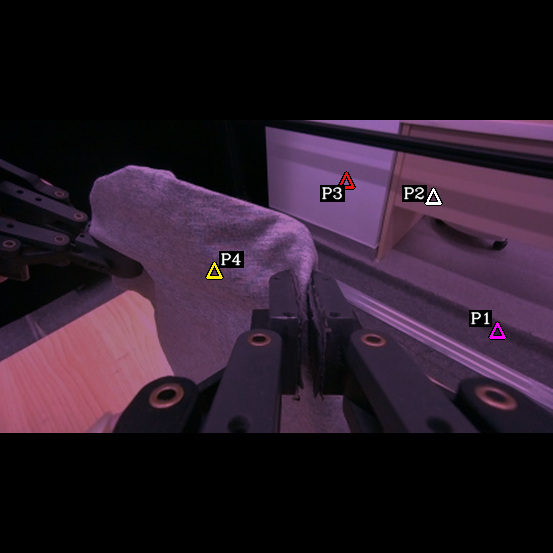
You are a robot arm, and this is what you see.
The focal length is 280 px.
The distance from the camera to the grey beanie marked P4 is 13.5 cm.
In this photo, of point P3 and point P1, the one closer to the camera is point P1.
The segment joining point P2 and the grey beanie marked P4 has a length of 126.7 cm.
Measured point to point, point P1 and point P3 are 90.2 cm apart.
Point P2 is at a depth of 115.6 cm.
